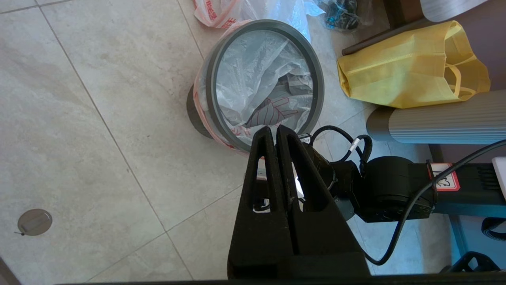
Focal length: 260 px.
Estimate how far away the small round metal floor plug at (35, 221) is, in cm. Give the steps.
True size: about 6.0 cm
Endpoints: (35, 209), (35, 235)
Size in the image = 235 - 209 = 26 px
Distance = focal length * true size / size in the image = 260 * 6.0 / 26 = 60.0 cm
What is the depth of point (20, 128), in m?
0.569
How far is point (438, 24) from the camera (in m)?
0.656
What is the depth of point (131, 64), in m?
0.664
